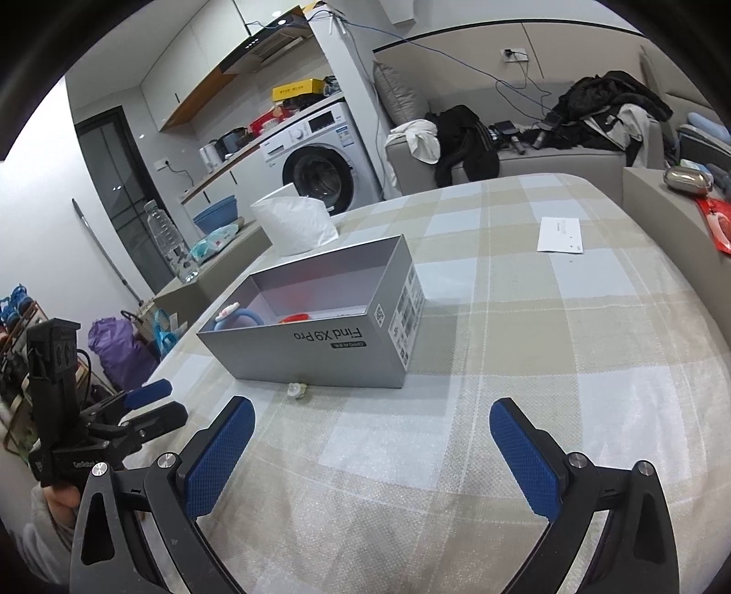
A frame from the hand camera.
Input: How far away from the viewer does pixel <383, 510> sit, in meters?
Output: 0.12 metres.
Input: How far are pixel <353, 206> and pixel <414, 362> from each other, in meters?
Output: 1.43 metres.
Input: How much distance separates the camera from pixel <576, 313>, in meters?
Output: 0.16 metres.
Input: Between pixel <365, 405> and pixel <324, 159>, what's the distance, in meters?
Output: 1.46 metres.
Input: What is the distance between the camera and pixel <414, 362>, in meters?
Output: 0.19 metres.
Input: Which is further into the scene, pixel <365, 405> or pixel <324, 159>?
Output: Pixel <324, 159>.
